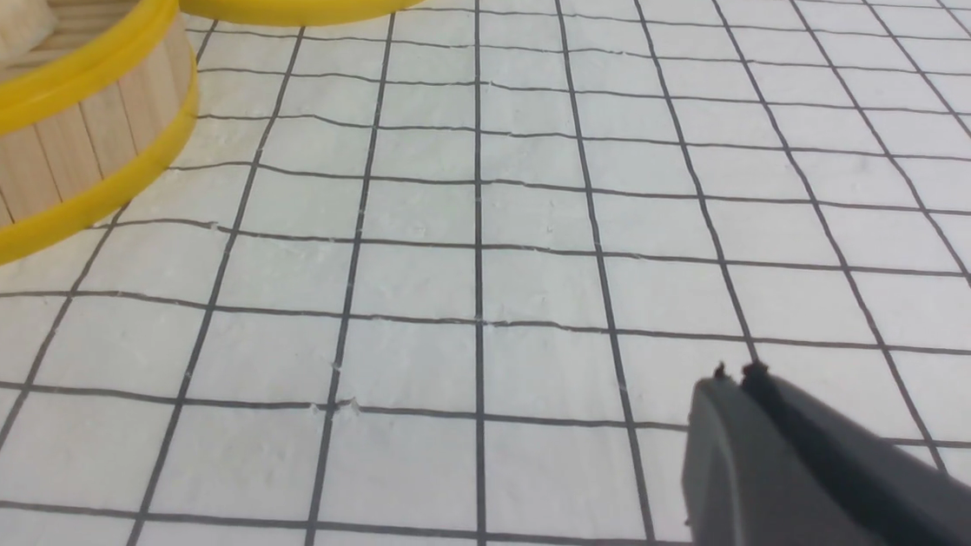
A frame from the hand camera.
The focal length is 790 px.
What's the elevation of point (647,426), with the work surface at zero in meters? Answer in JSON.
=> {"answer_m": 0.000}
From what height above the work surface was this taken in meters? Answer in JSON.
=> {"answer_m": 0.210}
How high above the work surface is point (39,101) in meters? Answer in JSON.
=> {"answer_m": 0.057}
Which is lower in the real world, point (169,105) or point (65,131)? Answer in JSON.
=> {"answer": "point (169,105)"}
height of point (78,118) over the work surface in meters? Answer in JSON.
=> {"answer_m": 0.044}
